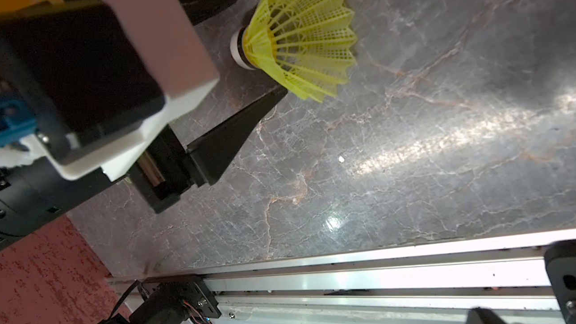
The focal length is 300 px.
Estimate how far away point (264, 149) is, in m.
0.257
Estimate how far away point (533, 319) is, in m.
0.203
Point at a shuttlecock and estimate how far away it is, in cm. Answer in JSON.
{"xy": [296, 39], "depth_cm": 19.0}
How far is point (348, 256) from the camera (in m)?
0.266
